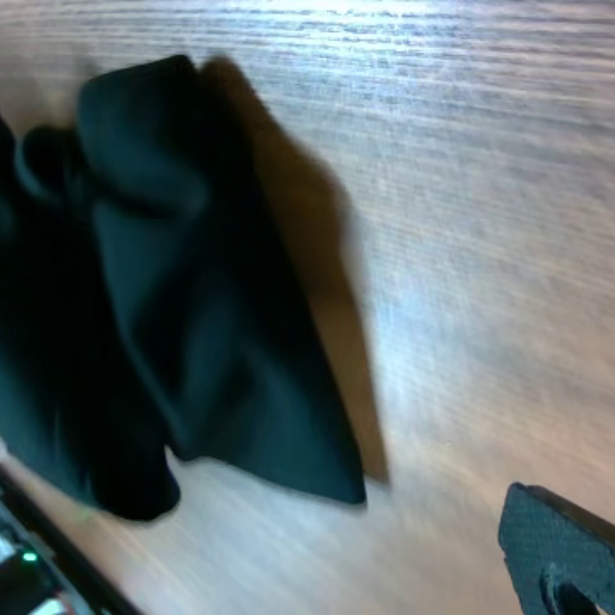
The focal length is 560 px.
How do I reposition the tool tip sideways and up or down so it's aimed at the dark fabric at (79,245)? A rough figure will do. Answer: That's 6 cm to the left and 1 cm up.
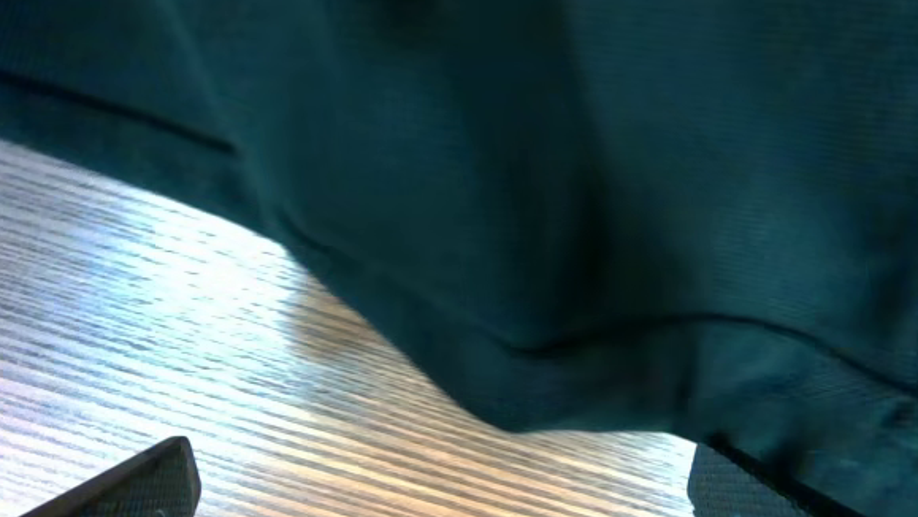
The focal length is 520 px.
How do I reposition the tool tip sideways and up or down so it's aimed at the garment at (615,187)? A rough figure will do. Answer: That's 3 cm to the right and 5 cm up.
